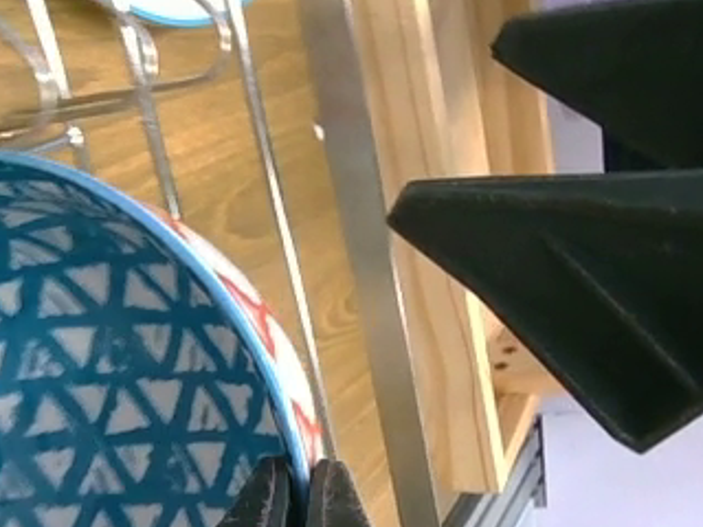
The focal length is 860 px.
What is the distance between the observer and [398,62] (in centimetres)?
44.5

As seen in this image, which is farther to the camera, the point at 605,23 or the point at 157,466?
the point at 605,23

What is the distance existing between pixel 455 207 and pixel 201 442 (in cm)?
7.6

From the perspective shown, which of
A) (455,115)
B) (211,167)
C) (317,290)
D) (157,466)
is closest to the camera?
(157,466)

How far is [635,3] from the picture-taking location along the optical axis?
251 mm

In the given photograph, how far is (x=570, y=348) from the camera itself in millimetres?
200

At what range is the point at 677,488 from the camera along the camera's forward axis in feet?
2.507

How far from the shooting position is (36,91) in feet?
0.902

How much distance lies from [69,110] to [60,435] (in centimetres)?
13.5

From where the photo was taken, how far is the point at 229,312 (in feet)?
0.445

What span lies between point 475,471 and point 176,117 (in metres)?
0.313

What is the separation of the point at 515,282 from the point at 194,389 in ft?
0.251

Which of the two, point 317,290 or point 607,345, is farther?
point 317,290

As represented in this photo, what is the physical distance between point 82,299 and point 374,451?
33.7cm

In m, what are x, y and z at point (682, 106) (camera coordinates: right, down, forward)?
(0.098, -0.046, 0.262)

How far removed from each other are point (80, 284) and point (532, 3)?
51.6 cm

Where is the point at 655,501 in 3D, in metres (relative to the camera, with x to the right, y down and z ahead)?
(0.282, 0.220, 0.775)

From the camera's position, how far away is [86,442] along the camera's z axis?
0.616 feet

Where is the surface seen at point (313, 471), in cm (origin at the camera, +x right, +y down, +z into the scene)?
(-0.6, 3.3, 13.2)

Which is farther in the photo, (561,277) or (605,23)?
(605,23)

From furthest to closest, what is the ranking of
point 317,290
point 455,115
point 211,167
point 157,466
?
point 455,115 > point 317,290 > point 211,167 > point 157,466

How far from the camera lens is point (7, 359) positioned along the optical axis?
0.188m

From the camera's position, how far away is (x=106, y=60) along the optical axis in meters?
0.306
